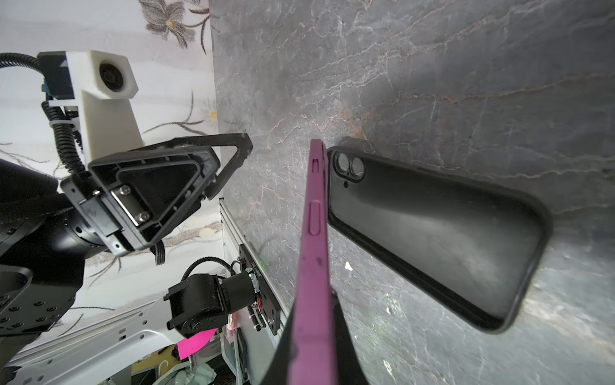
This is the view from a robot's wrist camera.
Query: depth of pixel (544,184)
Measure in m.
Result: 0.096 metres
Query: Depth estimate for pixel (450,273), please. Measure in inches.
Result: 5.3 inches
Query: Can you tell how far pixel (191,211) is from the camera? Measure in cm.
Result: 20.8 centimetres
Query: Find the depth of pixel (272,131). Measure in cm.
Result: 30.9 centimetres
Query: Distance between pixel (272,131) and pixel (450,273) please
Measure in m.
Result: 0.257 metres
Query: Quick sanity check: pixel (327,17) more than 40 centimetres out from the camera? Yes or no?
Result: No
